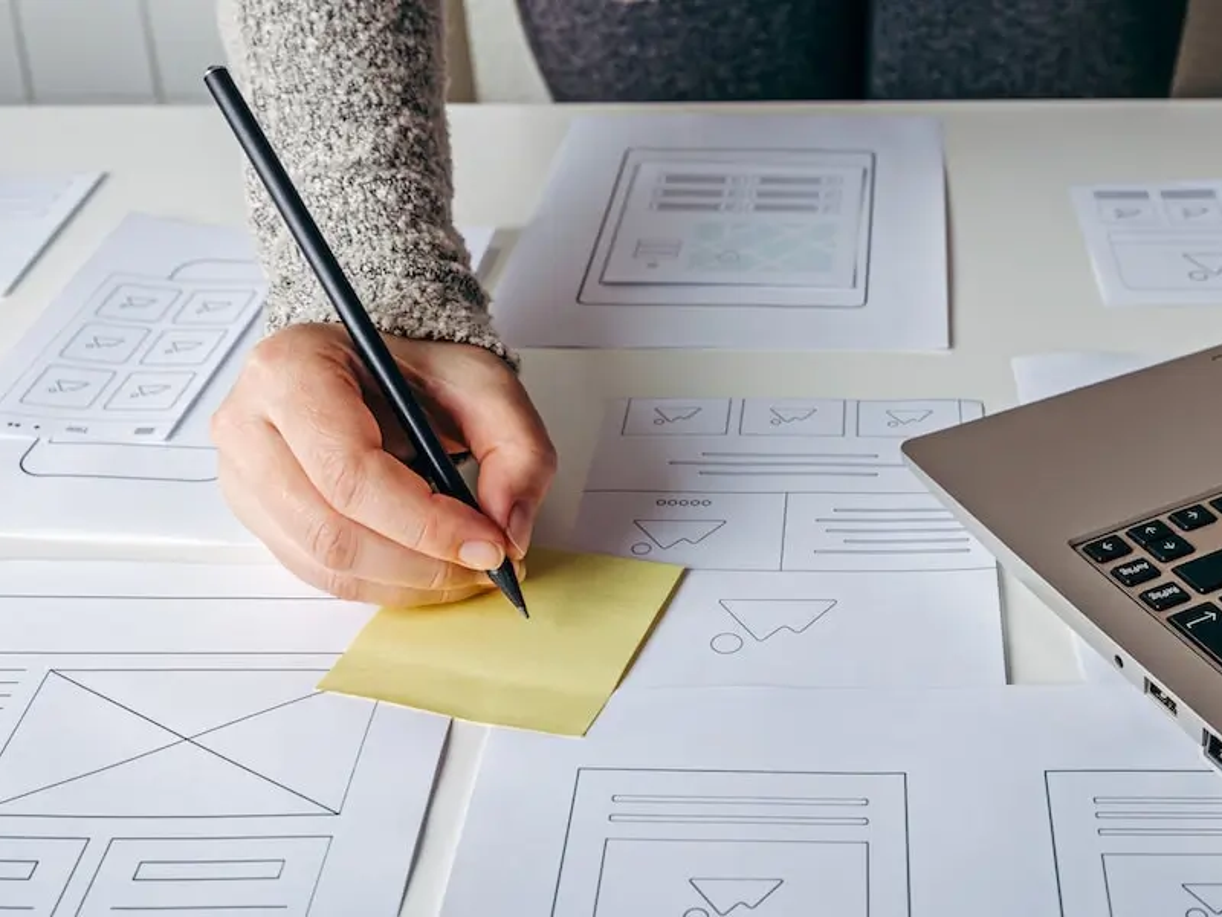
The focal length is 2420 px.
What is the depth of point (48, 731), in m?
0.608
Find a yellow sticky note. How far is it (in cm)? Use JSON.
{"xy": [512, 644], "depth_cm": 63.4}
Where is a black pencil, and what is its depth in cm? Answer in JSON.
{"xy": [349, 304], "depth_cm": 64.9}
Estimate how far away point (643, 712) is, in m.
0.611
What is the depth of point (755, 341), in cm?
78.9
